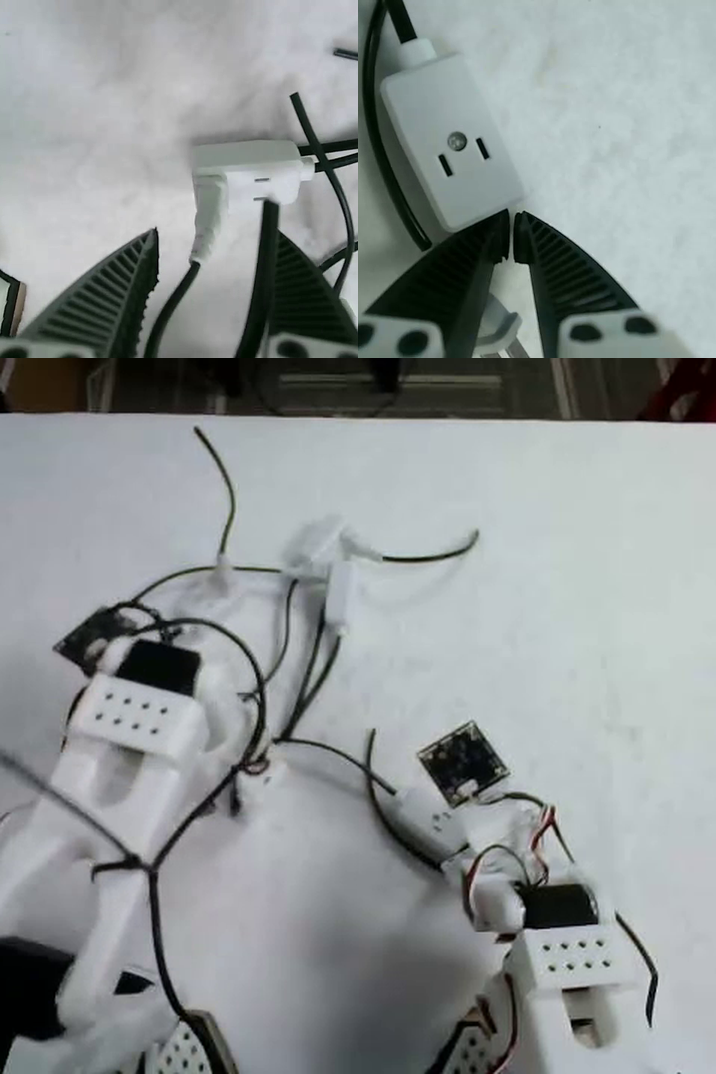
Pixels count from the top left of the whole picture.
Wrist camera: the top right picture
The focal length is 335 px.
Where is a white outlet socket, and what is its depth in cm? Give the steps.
Position in the image: (451, 141)
Edges: (416, 67), (487, 216)
Apparent size = sqrt((487 - 416)^2 + (216 - 67)^2) = 165 px
Actual size ≈ 5.2 cm
Distance = focal length * actual size / apparent size = 335 * 5.2 / 165 = 10.6 cm
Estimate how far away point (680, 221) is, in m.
0.139
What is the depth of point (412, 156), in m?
0.105
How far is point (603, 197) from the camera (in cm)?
13.3
